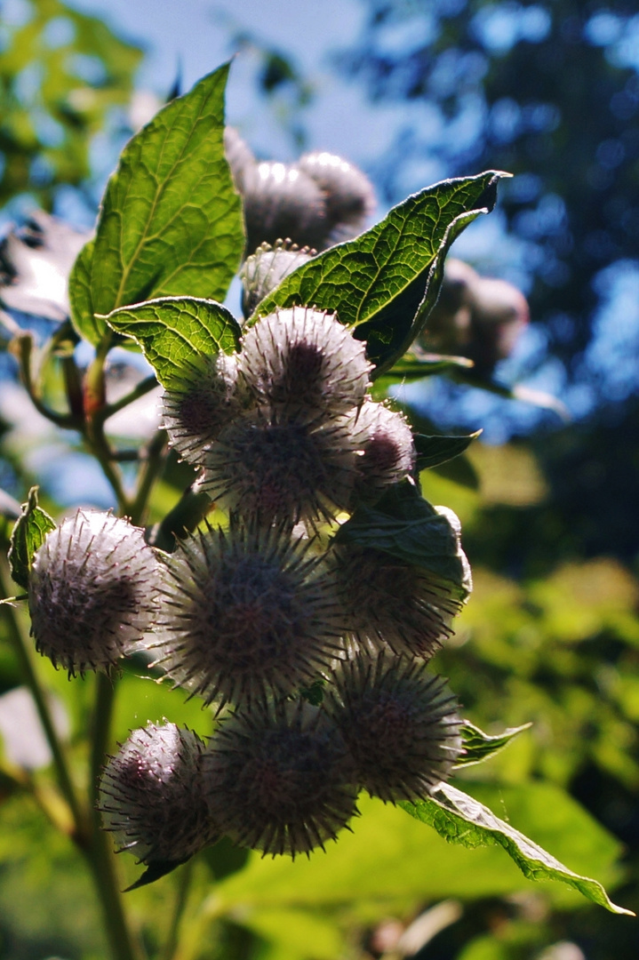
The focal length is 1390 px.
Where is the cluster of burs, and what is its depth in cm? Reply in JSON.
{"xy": [264, 610], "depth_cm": 18.5}
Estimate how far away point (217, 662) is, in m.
0.19
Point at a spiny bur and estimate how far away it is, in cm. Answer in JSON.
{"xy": [246, 615], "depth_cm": 18.5}
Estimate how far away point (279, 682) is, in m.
0.19
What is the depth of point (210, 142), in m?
0.23
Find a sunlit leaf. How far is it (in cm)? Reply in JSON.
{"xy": [168, 212], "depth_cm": 23.3}
